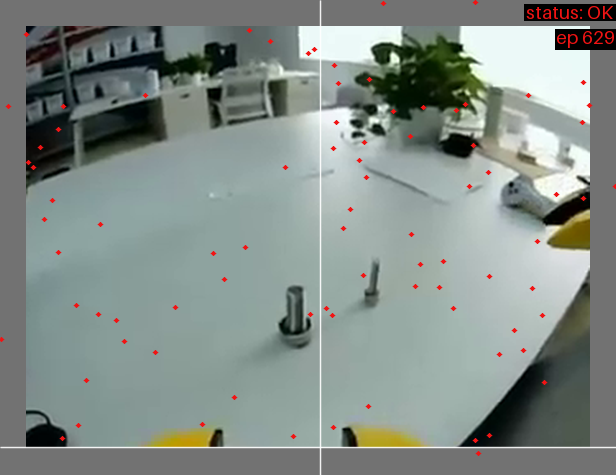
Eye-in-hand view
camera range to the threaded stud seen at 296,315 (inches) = 13.8
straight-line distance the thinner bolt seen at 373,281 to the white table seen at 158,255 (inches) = 12.9
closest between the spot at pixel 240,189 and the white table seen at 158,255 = white table seen at 158,255
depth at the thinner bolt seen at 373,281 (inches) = 16.3
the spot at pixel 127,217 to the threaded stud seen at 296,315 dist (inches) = 17.8
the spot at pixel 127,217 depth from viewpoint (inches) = 24.3
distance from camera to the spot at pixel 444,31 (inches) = 89.2
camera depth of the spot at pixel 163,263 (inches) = 19.2
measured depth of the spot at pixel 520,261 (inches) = 19.9
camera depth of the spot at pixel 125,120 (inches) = 166.4
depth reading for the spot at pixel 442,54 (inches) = 35.4
